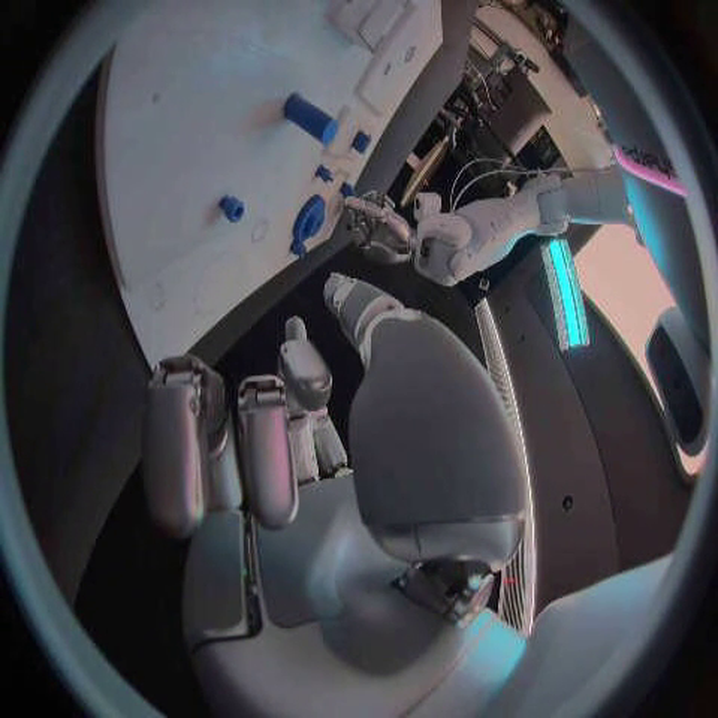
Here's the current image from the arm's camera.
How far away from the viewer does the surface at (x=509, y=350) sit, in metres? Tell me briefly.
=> It's roughly 1.644 m from the lens.
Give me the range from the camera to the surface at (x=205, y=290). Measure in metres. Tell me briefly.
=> The depth is 0.160 m.
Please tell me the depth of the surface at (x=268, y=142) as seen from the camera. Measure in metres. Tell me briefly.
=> Somewhere near 0.108 m.
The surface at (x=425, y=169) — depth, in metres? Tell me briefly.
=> Roughly 1.229 m from the viewpoint.
